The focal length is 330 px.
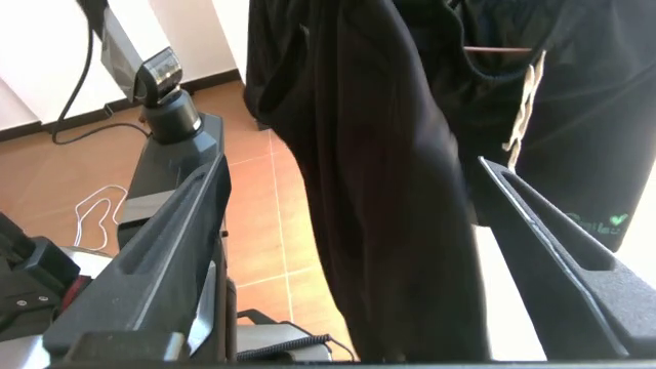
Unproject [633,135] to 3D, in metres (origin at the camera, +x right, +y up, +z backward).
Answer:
(0.394, 0.070, -0.414)

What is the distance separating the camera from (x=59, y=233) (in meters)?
2.071

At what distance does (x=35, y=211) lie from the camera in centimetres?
229.3

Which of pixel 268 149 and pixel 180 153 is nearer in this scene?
pixel 180 153

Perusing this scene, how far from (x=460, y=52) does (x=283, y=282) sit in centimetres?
120.2

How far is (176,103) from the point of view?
564mm

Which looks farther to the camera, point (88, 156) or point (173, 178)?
point (88, 156)

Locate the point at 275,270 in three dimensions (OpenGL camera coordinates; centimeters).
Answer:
(-21.5, -35.2, -145.2)

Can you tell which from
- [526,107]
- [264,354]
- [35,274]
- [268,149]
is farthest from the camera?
[268,149]

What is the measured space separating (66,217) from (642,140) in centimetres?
275.7

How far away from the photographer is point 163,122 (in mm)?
571

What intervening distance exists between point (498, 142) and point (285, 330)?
0.781m

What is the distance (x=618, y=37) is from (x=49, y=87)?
11.800 ft

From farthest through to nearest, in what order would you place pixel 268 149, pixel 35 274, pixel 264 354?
pixel 268 149 > pixel 264 354 > pixel 35 274

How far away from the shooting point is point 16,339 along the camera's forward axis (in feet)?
1.083

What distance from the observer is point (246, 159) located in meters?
2.057

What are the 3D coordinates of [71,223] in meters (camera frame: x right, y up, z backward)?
(-1.630, -0.218, -2.116)

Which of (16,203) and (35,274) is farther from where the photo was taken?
(16,203)

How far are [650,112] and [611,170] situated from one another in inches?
3.65

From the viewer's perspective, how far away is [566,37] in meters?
0.374

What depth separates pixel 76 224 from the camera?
2.094 meters

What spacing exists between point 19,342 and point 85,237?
203.0 cm

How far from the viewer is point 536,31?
0.402 meters
